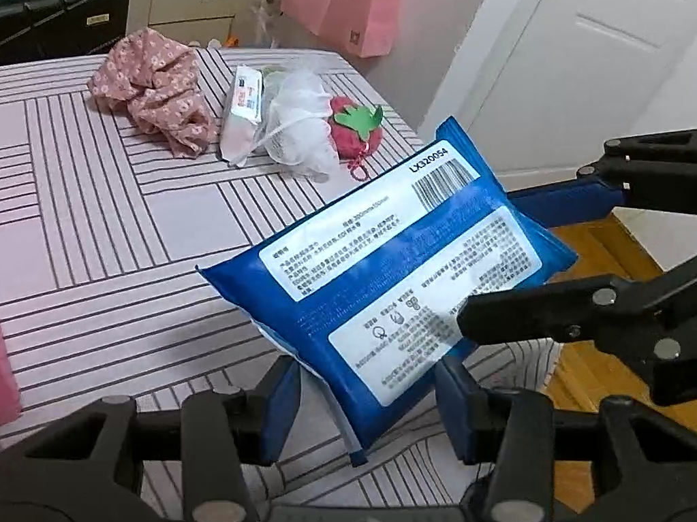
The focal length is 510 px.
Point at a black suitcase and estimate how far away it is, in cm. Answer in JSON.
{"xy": [80, 17], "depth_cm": 75.1}
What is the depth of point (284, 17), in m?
1.20
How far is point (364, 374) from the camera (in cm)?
16.3
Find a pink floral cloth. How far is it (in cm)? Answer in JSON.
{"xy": [148, 75], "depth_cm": 32.2}
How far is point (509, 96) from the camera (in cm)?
106.5
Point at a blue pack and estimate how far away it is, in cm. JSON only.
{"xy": [364, 287], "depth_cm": 17.6}
